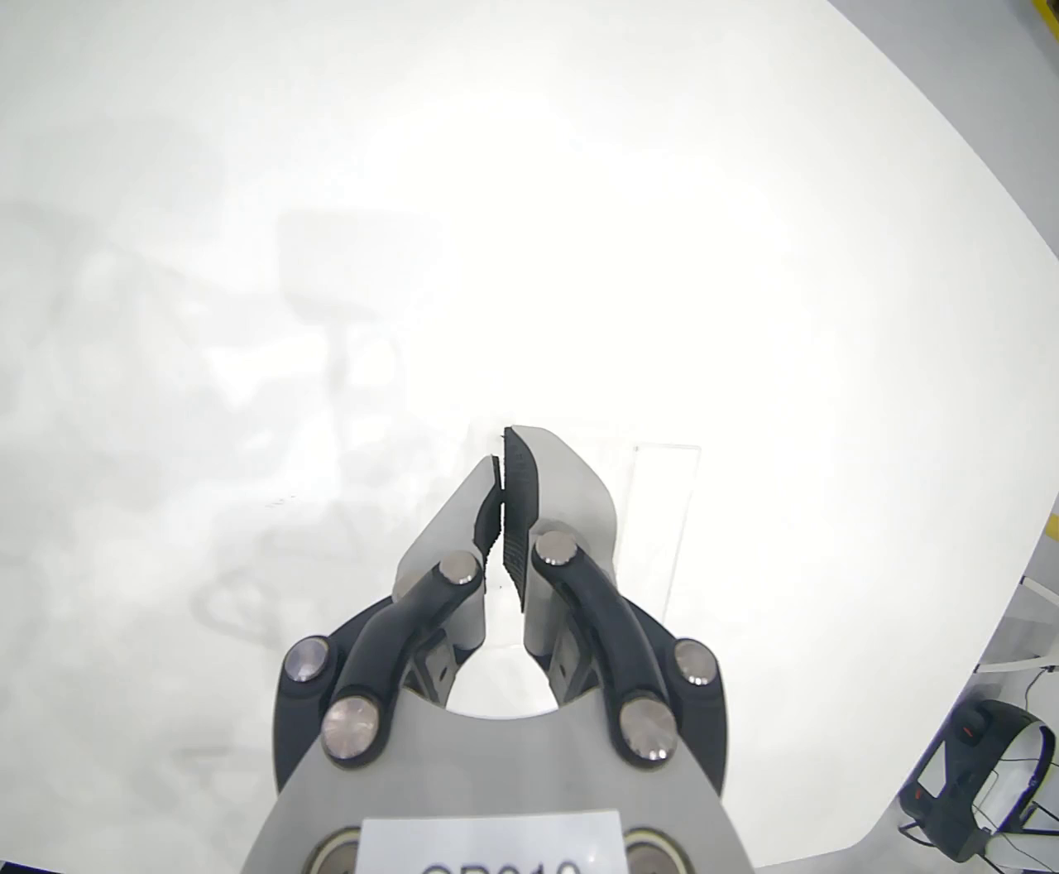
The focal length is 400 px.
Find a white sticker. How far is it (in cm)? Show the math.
Position in the image: (553, 842)
Edges: (360, 842), (623, 842)
Size in pixels = 623 − 360 = 263 px
Physical size ≈ 3.3 cm
Depth = focal length × physical size / size in pixels = 400 × 3.3 / 263 = 5.0 cm
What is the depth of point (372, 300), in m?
0.172
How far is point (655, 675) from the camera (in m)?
0.065
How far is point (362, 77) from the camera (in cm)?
15.5
